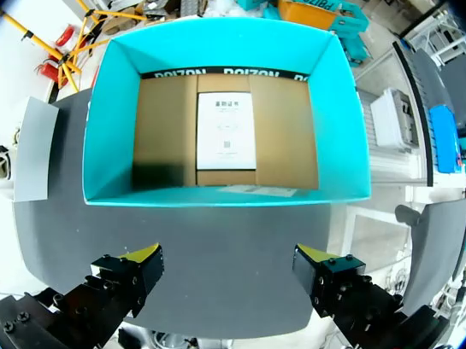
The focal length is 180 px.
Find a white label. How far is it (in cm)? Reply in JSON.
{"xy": [225, 132], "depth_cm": 34.7}
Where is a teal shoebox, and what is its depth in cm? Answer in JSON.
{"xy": [110, 120], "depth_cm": 24.8}
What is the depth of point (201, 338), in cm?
35.8
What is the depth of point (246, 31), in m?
0.222
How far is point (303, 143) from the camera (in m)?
0.347
